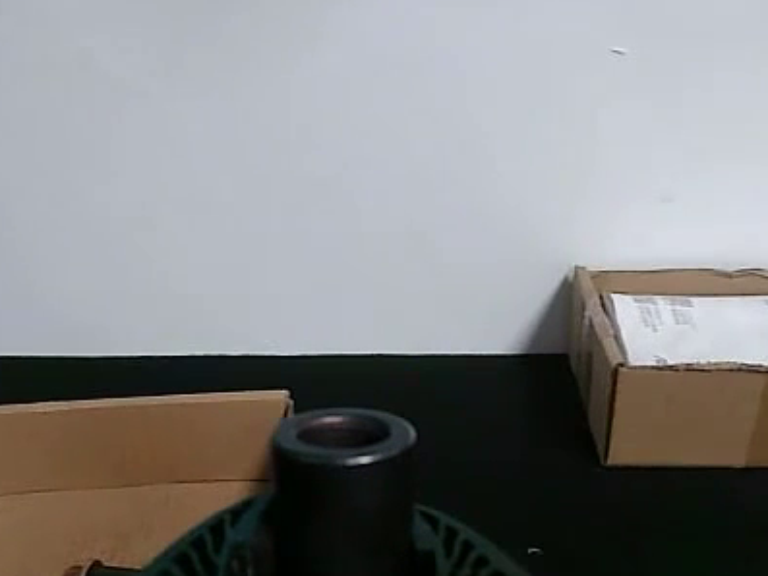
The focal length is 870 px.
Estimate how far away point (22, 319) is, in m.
0.473
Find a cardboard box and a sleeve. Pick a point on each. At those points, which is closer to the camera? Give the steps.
Cardboard box: at (93, 441), depth ≈ 36.7 cm
Sleeve: at (345, 484), depth ≈ 11.3 cm
Compare the depths: 11.3 < 36.7
Closer to the camera: sleeve
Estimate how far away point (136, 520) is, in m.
0.363
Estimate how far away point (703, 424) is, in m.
0.375
